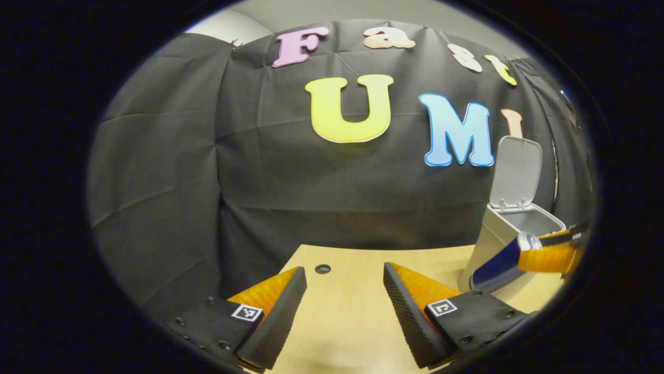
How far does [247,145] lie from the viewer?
78.2 centimetres

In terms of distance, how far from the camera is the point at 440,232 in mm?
613

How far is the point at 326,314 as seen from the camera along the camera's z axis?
347mm

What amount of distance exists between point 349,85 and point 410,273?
0.762 m

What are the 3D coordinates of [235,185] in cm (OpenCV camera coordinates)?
(-53.2, -1.4, 84.2)

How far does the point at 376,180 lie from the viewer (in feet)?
2.144

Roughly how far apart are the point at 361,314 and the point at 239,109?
115.1 cm

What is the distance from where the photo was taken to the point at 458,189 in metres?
0.566

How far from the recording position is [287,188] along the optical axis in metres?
0.761

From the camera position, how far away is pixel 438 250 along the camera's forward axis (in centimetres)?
58.6

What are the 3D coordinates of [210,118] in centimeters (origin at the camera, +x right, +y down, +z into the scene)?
(-67.8, -43.8, 70.5)

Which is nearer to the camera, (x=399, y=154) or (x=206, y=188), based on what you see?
(x=399, y=154)

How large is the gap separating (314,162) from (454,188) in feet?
1.970

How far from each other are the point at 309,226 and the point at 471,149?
0.833 metres

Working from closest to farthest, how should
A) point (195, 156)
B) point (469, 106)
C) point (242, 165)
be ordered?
1. point (469, 106)
2. point (195, 156)
3. point (242, 165)

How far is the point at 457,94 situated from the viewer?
491mm

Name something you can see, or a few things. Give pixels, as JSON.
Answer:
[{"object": "garbage bin", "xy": [493, 231]}, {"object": "blue can", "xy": [499, 265]}]

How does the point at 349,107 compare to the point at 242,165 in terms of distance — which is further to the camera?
the point at 242,165
